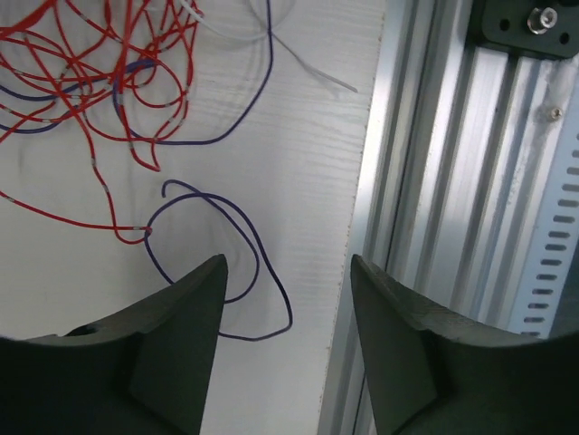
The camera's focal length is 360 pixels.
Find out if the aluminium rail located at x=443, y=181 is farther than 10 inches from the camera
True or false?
false
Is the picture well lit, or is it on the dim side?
A bit dim
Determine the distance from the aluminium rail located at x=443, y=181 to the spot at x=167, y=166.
around 6.4 inches
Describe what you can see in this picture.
Thin red, blue and white strands lie on a pale surface, with the red ones in a messy tangle at the upper left. Silvery metal profiles run along the right side, with a black fitting at the top right. Two dark gripper fingers reach in from the bottom.
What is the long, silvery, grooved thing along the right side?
It looks like an aluminium profile or rail.
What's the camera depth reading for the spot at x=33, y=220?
around 7.2 inches
